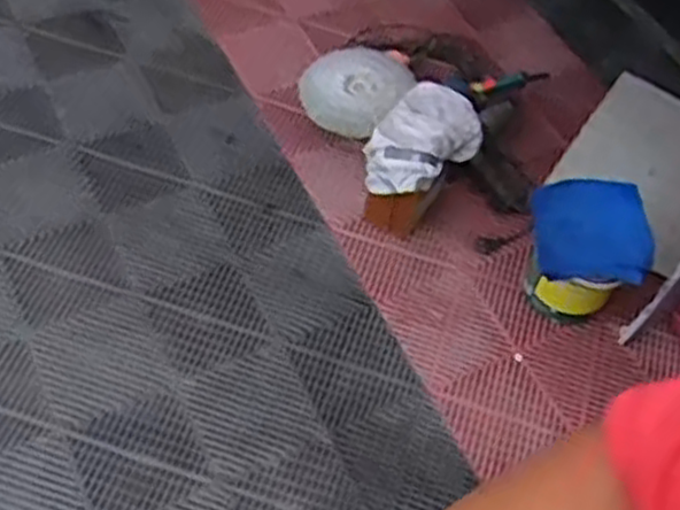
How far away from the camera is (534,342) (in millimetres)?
1662

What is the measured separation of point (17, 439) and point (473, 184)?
105.1 cm

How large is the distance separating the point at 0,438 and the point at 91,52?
100.7 cm

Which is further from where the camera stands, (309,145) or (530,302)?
(309,145)

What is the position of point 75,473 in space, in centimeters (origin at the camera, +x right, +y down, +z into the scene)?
(-43.5, 36.0, 145.4)

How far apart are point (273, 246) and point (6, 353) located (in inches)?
21.20

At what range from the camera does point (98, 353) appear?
5.182 feet

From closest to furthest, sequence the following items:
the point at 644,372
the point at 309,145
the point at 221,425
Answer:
the point at 221,425, the point at 644,372, the point at 309,145

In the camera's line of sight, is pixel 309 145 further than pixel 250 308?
Yes

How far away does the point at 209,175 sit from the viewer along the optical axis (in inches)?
74.12

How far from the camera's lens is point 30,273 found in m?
1.677

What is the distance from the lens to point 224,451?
148.7cm

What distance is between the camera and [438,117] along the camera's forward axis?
65.25 inches

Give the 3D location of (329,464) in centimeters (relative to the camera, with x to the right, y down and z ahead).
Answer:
(-1.8, 35.6, 148.4)

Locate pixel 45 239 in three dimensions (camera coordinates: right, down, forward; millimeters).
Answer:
(-579, -30, 1740)

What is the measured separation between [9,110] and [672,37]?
1.721 meters

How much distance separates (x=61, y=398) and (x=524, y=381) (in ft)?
2.709

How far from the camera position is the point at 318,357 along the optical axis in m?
1.597

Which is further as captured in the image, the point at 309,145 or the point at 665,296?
the point at 309,145

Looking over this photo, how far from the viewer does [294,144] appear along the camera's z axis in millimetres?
1964

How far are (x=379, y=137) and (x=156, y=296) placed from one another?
0.514 m

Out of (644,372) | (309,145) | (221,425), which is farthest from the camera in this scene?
(309,145)

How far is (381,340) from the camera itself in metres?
1.637
